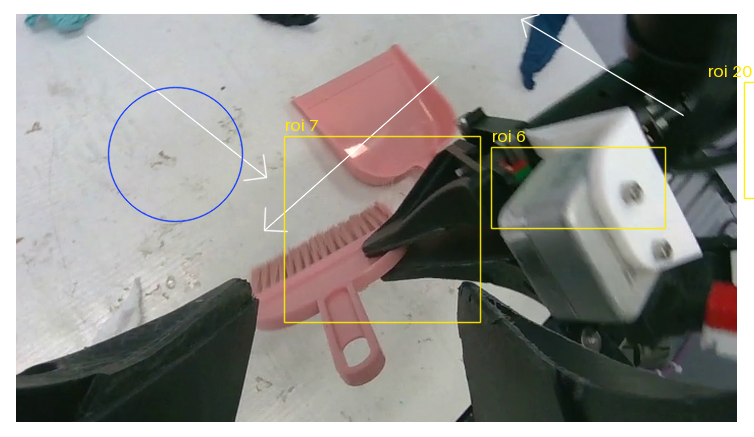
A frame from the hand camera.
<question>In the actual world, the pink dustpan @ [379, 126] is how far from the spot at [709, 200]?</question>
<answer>53.4 centimeters</answer>
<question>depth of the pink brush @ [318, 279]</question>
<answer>26.5 centimeters</answer>
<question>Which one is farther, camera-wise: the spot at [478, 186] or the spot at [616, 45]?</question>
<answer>the spot at [616, 45]</answer>
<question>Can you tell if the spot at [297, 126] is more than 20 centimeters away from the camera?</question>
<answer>yes</answer>
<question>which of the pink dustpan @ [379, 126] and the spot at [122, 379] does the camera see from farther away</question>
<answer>the pink dustpan @ [379, 126]</answer>
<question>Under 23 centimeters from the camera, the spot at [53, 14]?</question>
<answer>no</answer>
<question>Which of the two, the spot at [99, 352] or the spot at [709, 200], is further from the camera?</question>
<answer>the spot at [709, 200]</answer>
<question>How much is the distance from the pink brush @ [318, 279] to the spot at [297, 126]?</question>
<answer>21.6 centimeters</answer>
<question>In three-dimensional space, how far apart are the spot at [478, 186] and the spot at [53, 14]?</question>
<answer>38.3 centimeters</answer>
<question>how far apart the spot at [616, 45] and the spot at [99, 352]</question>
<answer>76.1 centimeters</answer>
